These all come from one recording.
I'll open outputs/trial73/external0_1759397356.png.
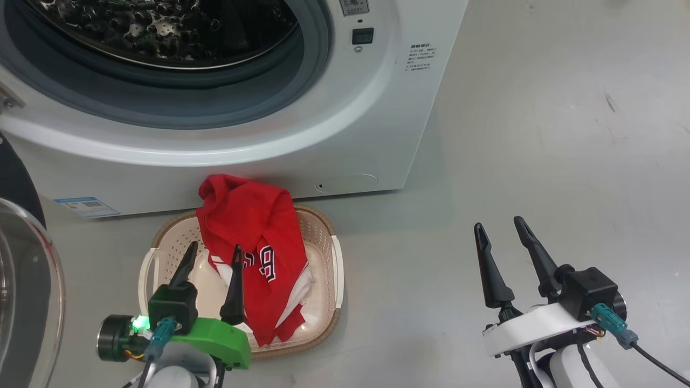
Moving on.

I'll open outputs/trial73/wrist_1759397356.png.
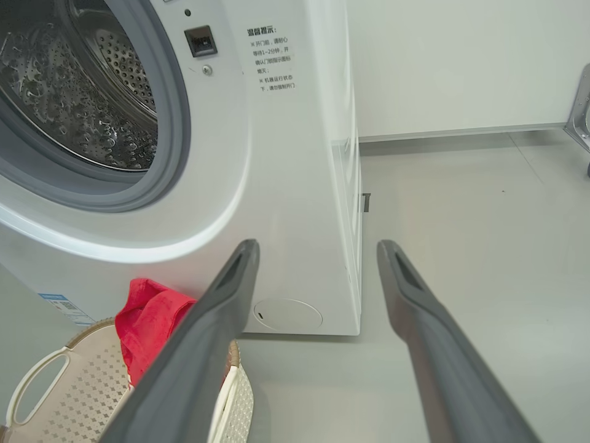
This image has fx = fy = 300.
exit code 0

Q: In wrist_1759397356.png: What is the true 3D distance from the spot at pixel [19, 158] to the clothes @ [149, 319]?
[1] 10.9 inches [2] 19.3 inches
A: 1
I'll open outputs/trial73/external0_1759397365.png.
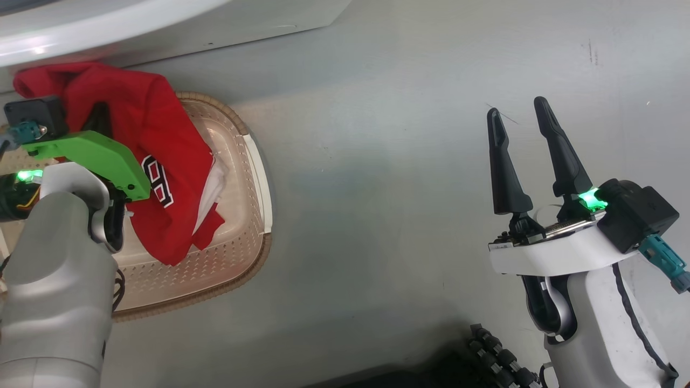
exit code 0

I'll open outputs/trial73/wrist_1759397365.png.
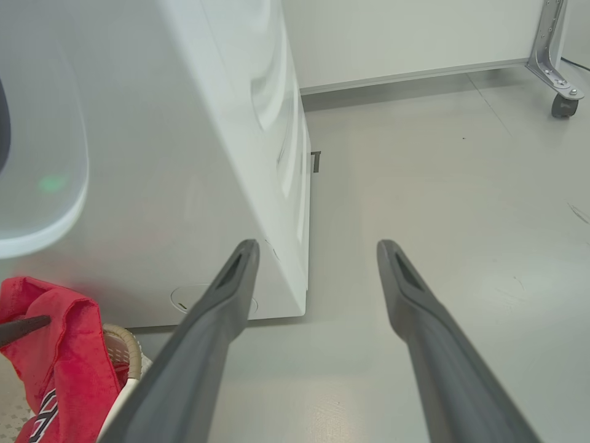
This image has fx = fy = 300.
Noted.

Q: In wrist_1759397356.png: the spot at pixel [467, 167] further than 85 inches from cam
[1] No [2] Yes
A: 1
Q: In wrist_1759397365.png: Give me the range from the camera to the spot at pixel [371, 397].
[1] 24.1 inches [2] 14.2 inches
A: 2
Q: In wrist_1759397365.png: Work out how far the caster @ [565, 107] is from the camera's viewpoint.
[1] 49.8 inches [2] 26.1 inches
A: 2
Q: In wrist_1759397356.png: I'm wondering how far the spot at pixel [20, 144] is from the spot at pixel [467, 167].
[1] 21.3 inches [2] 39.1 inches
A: 2
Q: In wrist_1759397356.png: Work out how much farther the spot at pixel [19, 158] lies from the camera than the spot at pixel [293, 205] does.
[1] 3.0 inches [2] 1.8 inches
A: 1
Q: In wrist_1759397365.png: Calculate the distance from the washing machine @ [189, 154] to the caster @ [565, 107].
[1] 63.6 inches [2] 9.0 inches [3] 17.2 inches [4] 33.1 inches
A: 4
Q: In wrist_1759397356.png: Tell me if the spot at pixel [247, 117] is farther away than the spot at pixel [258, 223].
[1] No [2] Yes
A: 1
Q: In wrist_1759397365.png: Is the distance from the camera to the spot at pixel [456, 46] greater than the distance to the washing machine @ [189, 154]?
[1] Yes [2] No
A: 1
